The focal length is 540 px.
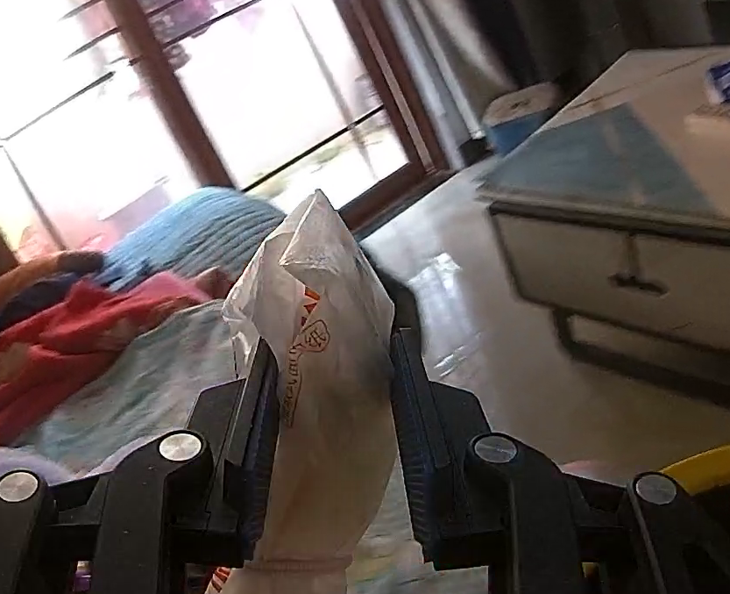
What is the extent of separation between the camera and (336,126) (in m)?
2.053

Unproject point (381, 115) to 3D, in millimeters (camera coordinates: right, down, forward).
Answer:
(72, -741, 2122)

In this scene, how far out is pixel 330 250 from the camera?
0.376ft

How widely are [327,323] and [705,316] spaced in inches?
31.94

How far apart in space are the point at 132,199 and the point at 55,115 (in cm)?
40.8

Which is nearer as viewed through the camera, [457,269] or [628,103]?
[628,103]

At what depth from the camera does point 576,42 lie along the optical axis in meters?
2.006

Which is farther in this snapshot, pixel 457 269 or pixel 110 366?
pixel 457 269

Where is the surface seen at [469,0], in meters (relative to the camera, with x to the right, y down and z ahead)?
(0.395, -1.060, 1.716)

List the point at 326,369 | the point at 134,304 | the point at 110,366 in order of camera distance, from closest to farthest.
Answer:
the point at 326,369 → the point at 110,366 → the point at 134,304

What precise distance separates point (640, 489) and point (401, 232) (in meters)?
1.966

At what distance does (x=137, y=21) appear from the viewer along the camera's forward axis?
4.950 ft

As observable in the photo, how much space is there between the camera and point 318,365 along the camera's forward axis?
10.6 centimetres

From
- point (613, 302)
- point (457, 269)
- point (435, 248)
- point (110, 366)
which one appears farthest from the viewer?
point (435, 248)

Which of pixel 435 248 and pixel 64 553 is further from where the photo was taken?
pixel 435 248

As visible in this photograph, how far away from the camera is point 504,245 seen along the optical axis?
3.305 ft

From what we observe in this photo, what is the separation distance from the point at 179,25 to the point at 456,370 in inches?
57.52

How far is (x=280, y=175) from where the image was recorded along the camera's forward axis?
1992 millimetres

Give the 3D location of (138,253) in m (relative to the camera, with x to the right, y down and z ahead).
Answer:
(-0.614, -0.106, 1.366)

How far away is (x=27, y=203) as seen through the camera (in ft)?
5.035

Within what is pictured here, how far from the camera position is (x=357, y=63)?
201.0 centimetres

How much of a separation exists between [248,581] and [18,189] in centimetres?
182.6

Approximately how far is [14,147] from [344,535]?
1.844m
